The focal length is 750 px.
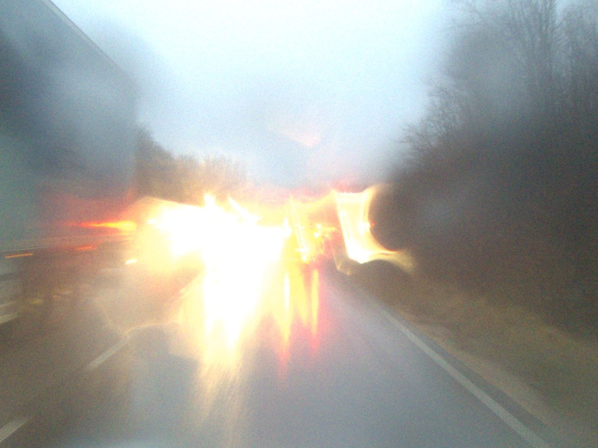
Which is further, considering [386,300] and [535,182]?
[535,182]

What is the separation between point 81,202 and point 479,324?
6.01 meters

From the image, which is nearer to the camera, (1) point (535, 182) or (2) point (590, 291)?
(2) point (590, 291)

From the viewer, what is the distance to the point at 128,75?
1334cm

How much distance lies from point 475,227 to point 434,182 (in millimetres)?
7814

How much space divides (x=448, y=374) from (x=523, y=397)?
3.29ft

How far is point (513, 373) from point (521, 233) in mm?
14105

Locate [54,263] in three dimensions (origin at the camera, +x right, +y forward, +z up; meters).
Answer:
(-2.98, 9.11, -0.45)

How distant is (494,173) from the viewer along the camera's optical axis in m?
33.6

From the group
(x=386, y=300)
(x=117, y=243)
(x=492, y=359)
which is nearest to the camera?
(x=492, y=359)

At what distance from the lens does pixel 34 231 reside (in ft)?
28.0

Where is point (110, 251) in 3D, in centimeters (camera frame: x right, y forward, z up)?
(-310, 1232, -43)

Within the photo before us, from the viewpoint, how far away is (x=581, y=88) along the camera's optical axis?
70.1 feet

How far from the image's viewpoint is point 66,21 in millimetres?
9427

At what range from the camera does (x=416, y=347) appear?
9702mm

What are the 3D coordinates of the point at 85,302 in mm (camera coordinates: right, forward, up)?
(-3142, 11005, -1100)

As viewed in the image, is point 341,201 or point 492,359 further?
point 341,201

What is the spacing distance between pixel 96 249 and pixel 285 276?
1774 centimetres

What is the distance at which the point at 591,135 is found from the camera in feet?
71.2

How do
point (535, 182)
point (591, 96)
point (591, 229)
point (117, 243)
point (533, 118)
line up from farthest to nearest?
point (533, 118) → point (535, 182) → point (591, 96) → point (591, 229) → point (117, 243)

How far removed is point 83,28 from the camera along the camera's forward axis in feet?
33.3

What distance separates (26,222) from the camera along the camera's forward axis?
827cm

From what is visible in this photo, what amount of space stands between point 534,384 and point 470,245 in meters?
22.3
